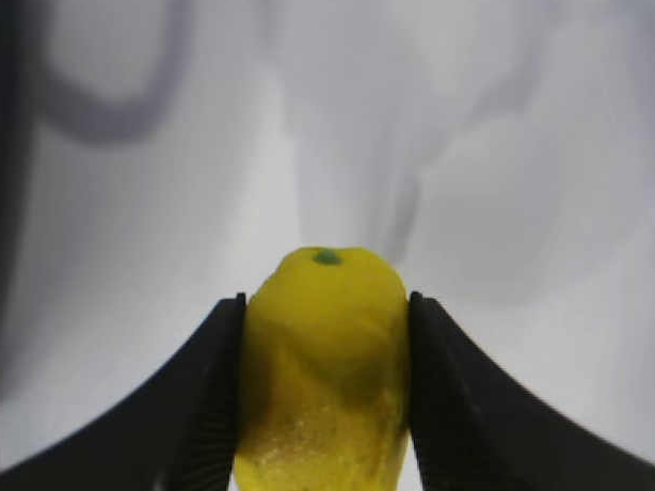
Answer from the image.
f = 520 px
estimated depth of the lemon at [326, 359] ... 0.102m.
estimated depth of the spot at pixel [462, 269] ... 0.178m.
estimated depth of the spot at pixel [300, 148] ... 0.182m.
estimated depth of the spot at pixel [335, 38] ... 0.170m.
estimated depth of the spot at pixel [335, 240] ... 0.187m.
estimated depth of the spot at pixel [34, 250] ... 0.217m.
